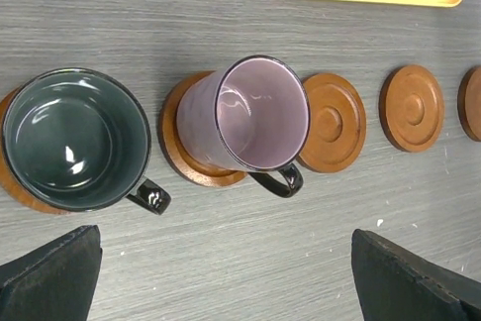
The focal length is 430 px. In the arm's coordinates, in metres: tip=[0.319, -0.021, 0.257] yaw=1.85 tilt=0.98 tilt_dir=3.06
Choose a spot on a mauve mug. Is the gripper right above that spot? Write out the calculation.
Mauve mug: pixel (244, 108)
Where the gripper would land: (93, 208)
Offset right in the image: about 0.134 m
Offset up in the image: about 0.094 m
Image right, in the arm's axes = (cos(yaw), sin(yaw)) = (cos(1.85), sin(1.85)) = (-0.276, 0.961)
Image up, in the arm's axes = (-sin(yaw), cos(yaw)) = (-0.961, -0.276)
Move = offset right * image right + offset up * image up = 0.134 * (-0.276, 0.961) + 0.094 * (-0.961, -0.276) = (-0.127, 0.103) m
Target = tip + move = (0.319, -0.021) + (-0.127, 0.103) = (0.192, 0.082) m
Length of the move = sqrt((-0.127)^2 + 0.103^2) = 0.164 m
Lined up (within 0.02 m)? 0.164 >= 0.02, so no
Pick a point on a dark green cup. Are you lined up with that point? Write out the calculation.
Dark green cup: pixel (75, 128)
Where the gripper would land: (93, 208)
Offset right in the image: about -0.019 m
Offset up in the image: about 0.065 m
Image right, in the arm's axes = (cos(yaw), sin(yaw)) = (cos(1.85), sin(1.85)) = (-0.276, 0.961)
Image up, in the arm's axes = (-sin(yaw), cos(yaw)) = (-0.961, -0.276)
Move = offset right * image right + offset up * image up = -0.019 * (-0.276, 0.961) + 0.065 * (-0.961, -0.276) = (-0.057, -0.036) m
Target = tip + move = (0.319, -0.021) + (-0.057, -0.036) = (0.262, -0.057) m
Length of the move = sqrt((-0.057)^2 + (-0.036)^2) = 0.067 m
Lined up (within 0.02 m)? 0.067 >= 0.02, so no
